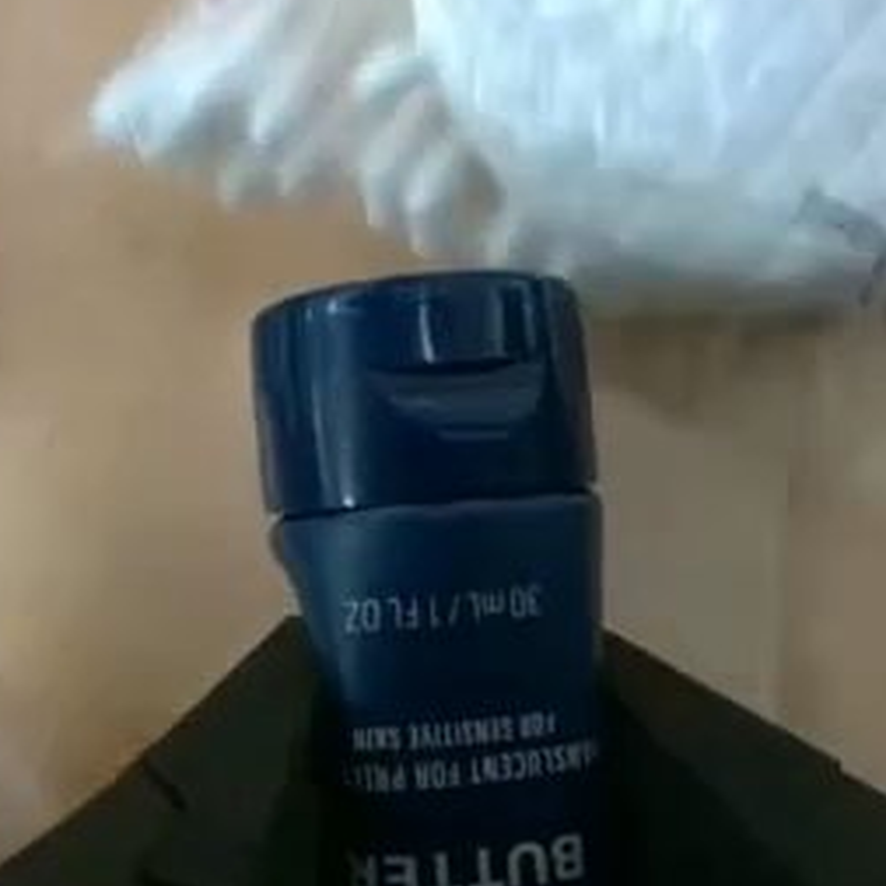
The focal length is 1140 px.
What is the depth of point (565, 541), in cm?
8.8
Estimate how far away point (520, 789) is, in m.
0.09
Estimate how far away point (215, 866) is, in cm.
6.3
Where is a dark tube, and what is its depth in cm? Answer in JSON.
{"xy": [425, 656], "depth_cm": 8.6}
